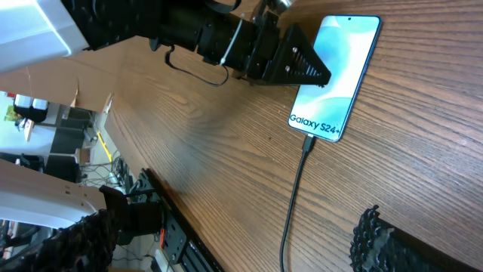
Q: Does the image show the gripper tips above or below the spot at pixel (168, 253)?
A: In the image, the gripper tips are above the spot at pixel (168, 253).
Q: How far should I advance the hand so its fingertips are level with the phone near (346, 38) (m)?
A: 0.264 m ahead.
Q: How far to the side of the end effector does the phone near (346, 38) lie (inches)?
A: 5.3 in to the right, approximately.
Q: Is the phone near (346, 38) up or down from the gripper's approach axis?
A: Shift up.
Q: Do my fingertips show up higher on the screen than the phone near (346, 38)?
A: No.
